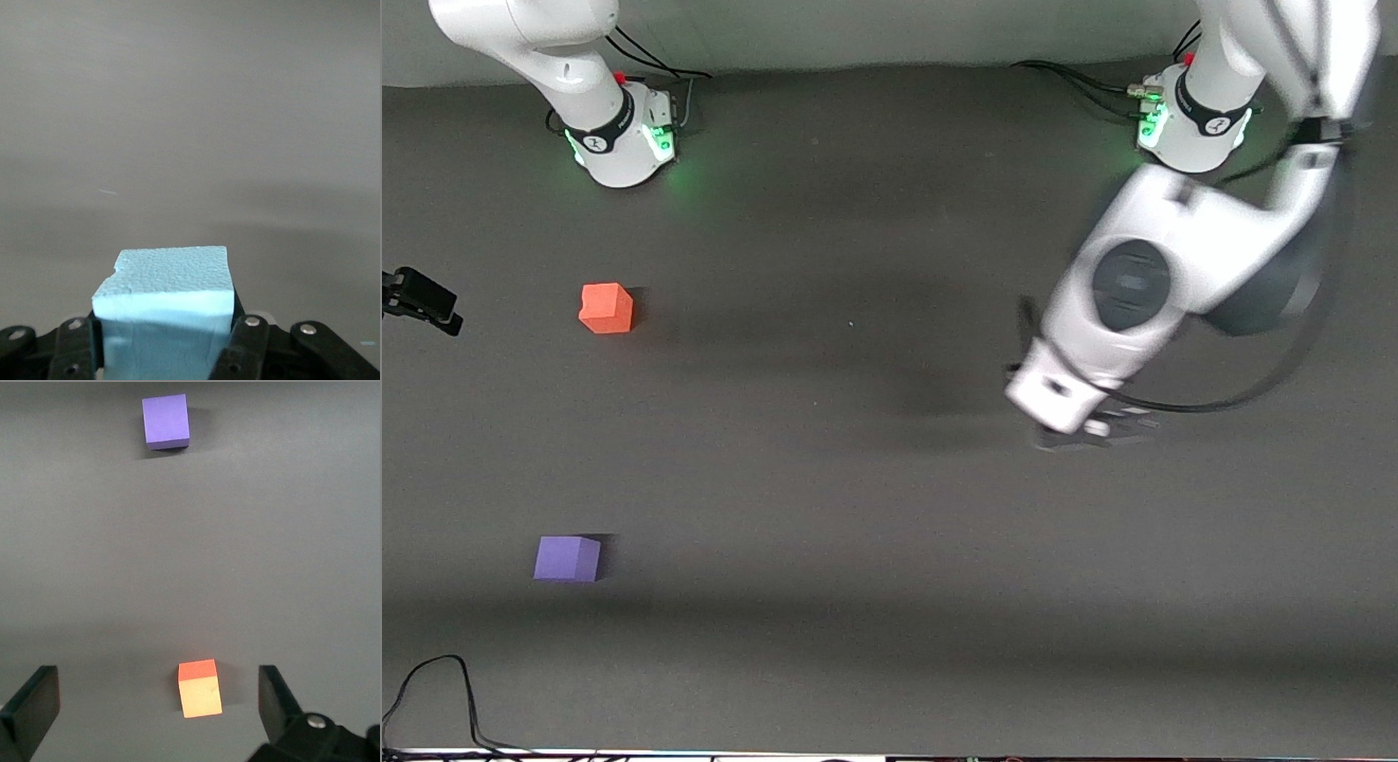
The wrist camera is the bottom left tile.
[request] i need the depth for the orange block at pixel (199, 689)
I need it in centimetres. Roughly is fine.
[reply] The depth is 53 centimetres.
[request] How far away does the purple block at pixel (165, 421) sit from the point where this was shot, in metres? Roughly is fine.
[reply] 0.48 metres from the camera.
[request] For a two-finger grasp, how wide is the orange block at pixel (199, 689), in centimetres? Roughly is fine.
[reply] Looks like 6 centimetres.
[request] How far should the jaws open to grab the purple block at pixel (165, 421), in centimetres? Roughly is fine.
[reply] Roughly 6 centimetres.
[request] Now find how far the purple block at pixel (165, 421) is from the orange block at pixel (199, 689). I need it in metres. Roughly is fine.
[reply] My estimate is 0.41 metres.
